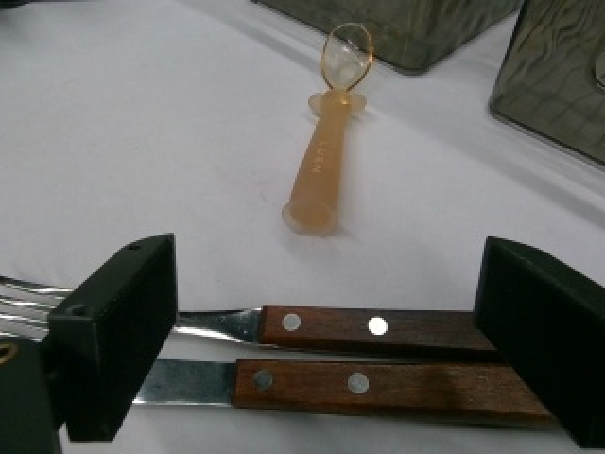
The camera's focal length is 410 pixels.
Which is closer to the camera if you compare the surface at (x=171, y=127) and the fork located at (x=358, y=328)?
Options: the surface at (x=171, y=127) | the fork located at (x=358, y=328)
the fork located at (x=358, y=328)
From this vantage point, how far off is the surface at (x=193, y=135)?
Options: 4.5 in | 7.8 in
7.8 in
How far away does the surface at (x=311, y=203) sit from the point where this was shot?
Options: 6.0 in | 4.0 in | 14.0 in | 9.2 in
6.0 in
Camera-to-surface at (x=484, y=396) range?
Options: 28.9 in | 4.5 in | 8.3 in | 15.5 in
4.5 in
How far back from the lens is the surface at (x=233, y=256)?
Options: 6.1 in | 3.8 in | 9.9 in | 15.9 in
6.1 in
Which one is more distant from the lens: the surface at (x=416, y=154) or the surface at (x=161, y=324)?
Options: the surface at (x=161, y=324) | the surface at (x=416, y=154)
the surface at (x=416, y=154)
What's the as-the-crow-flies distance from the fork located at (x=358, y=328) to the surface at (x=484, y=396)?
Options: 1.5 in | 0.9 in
1.5 in
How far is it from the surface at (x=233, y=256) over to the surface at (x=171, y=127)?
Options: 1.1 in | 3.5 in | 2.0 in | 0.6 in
3.5 in
